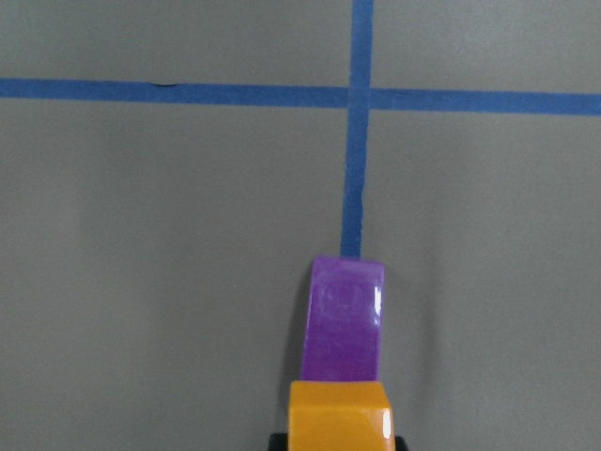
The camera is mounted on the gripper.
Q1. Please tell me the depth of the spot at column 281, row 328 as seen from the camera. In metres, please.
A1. ~0.213 metres

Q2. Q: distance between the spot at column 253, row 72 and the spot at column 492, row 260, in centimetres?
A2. ~14.6 centimetres

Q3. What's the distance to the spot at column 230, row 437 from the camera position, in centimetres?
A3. ~21.7 centimetres

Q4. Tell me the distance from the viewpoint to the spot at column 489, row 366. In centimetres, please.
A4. ~20.5 centimetres

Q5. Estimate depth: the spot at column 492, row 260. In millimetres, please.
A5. ~204 millimetres

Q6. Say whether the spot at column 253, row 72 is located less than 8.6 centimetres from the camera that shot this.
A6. no

